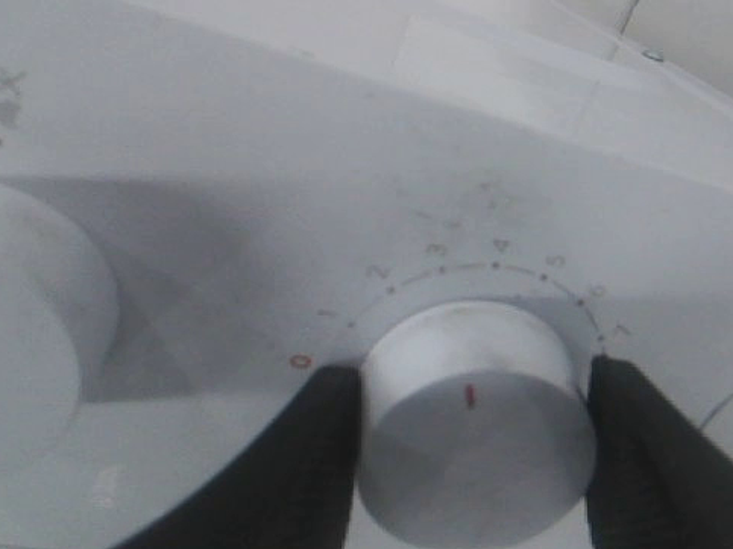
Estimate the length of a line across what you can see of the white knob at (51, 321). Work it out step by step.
Real size ≈ 3.1 cm
Edges: (51, 210), (51, 445)
Apparent size = 445 − 210 = 235 px
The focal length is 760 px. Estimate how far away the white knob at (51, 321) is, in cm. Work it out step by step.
Depth = focal length × real size / apparent size = 760 × 3.1 / 235 = 10.0 cm
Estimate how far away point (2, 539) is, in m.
0.126
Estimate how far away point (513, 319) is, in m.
0.118
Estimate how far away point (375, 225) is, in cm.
11.2
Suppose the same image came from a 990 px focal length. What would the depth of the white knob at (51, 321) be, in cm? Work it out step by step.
Depth = focal length × real size / apparent size = 990 × 3.1 / 235 = 13.1 cm
